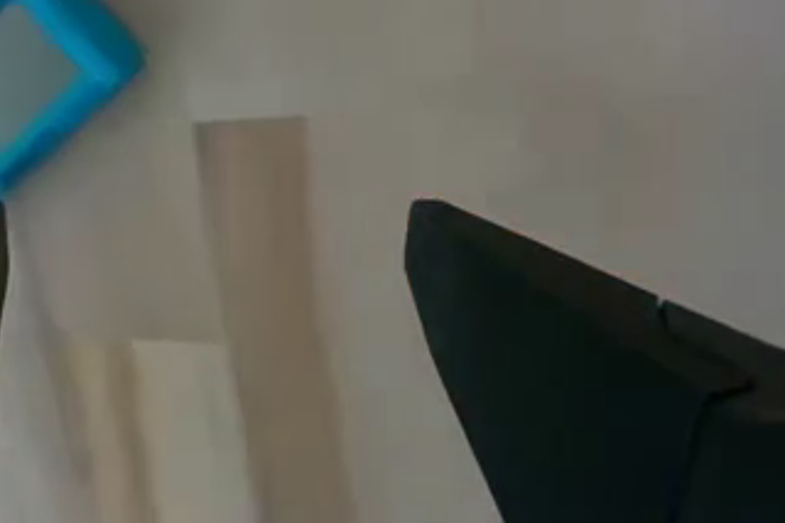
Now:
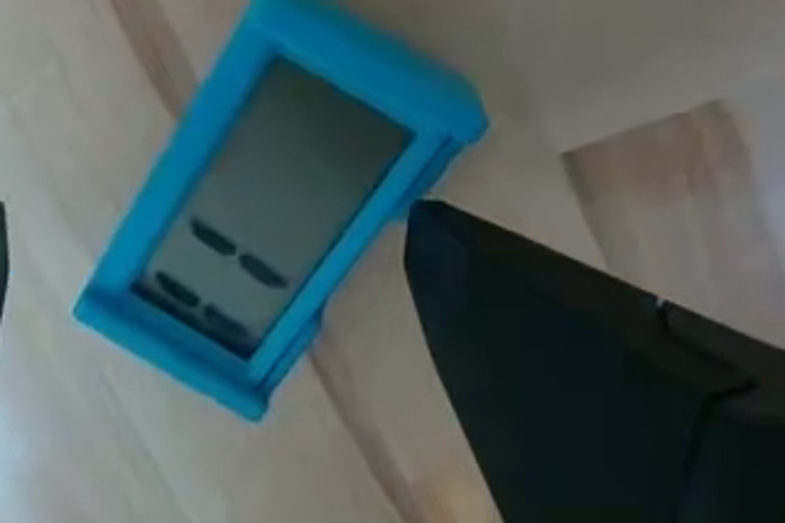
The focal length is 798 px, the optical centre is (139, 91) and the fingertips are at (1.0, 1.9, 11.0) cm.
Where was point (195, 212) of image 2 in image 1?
out of view
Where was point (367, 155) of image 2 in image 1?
[53, 81]
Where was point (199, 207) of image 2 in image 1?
out of view
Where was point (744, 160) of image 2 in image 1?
[306, 167]
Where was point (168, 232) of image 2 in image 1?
out of view
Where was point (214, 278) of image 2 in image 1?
out of view
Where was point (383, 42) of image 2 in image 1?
[89, 10]
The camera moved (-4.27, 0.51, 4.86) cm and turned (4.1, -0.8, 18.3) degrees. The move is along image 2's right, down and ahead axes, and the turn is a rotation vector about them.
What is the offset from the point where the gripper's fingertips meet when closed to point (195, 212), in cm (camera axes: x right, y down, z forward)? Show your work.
In image 1: out of view, so can't triangulate
Depth by eye ≈ 11.4 cm
Right of the camera = (x - centre x) × depth / focal length = (195 - 139) × 11.4 / 798 = 0.8 cm
Down from the camera = (y - centre y) × depth / focal length = (212 - 91) × 11.4 / 798 = 1.7 cm
From the fingertips = (right, down, depth) - fingertips = (0.8, 1.7, 11.4) - (1.0, 1.9, 11.0) = (-0.2, -0.2, 0.4) cm
Is that point where the fingertips would close? yes
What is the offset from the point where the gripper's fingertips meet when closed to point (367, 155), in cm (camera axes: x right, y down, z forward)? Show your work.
In image 1: (53, 81)
Lens distortion: small
Corrected for the turn = (53, 81) rotated by (-4.1, 0.8, -18.3) degrees = (74, 163)
Shift in x = 74 - 367 = -293 px
Pixels from centre = 74 - 139 = -65 px
Depth = (focal length × move right - pixels from centre × move ahead) / shift = (798 × (-4.27) - (-65) × 4.86) / (-293) = (-3407.46 - (-315.9)) / (-293) = -3091.56 / (-293) = 10.6 cm
Right of the camera = (x - centre x) × depth / focal length = (367 - 139) × 10.6 / 798 = 3.0 cm
Down from the camera = (y - centre y) × depth / focal length = (155 - 91) × 10.6 / 798 = 0.9 cm
From the fingertips = (right, down, depth) - fingertips = (3.0, 0.9, 10.6) - (1.0, 1.9, 11.0) = (2.0, -1.0, -0.4) cm
Is that point where the fingertips would close? maybe
